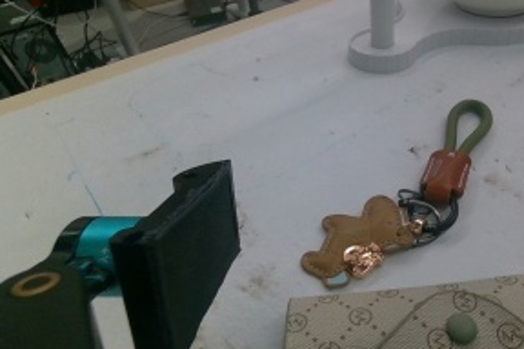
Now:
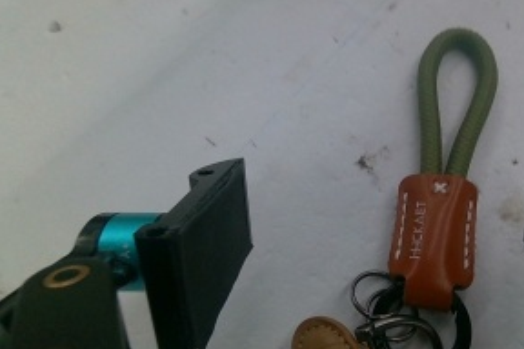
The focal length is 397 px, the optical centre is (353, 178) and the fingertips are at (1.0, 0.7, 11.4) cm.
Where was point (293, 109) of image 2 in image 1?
[378, 125]
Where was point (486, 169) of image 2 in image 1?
[480, 161]
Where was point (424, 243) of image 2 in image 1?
[439, 173]
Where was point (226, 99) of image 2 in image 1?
[341, 116]
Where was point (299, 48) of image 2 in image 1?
[385, 101]
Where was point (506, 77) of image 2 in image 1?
[498, 126]
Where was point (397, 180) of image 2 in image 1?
[429, 155]
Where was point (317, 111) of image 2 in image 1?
[390, 127]
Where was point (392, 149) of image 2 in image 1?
[429, 147]
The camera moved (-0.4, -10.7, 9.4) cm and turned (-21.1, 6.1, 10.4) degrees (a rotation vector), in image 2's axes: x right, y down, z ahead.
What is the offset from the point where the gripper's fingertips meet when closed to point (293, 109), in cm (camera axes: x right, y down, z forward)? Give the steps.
In image 1: (378, 125)
Lens distortion: small
With the camera's turn undone = (378, 125) rotated by (21.1, -6.1, -10.4) degrees = (310, -39)
Disparity in y = -39 - 109 = -148 px
Pixels from centre = -39 - 178 = -217 px
Depth = (focal length * move down - pixels from centre * move ahead) / disparity = (397 * (-10.7) - (-217) * 9.4) / (-148) = (-4247.9 - (-2039.8)) / (-148) = -2208.1 / (-148) = 14.9 cm
Right of the camera = (x - centre x) * depth / focal length = (293 - 353) * 14.9 / 397 = -2.3 cm
Down from the camera = (y - centre y) * depth / focal length = (109 - 178) * 14.9 / 397 = -2.6 cm
Offset = (right, down, depth) - fingertips = (-2.3, -2.6, 14.9) - (1.0, 0.7, 11.4) = (-3.3, -3.3, 3.5) cm
Would the fingertips close on that exact spot? no
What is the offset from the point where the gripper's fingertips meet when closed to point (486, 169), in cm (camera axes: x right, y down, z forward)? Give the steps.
In image 1: (480, 161)
Lens distortion: small
With the camera's turn undone = (480, 161) rotated by (21.1, -6.1, -10.4) degrees = (425, -13)
Disparity in y = -13 - 169 = -182 px
Pixels from centre = -13 - 178 = -191 px
Depth = (focal length * move down - pixels from centre * move ahead) / disparity = (397 * (-10.7) - (-191) * 9.4) / (-182) = (-4247.9 - (-1795.4)) / (-182) = -2452.5 / (-182) = 13.5 cm
Right of the camera = (x - centre x) * depth / focal length = (486 - 353) * 13.5 / 397 = 4.5 cm
Down from the camera = (y - centre y) * depth / focal length = (169 - 178) * 13.5 / 397 = -0.3 cm
Offset = (right, down, depth) - fingertips = (4.5, -0.3, 13.5) - (1.0, 0.7, 11.4) = (3.5, -1.0, 2.1) cm
Would the fingertips close on that exact spot? no
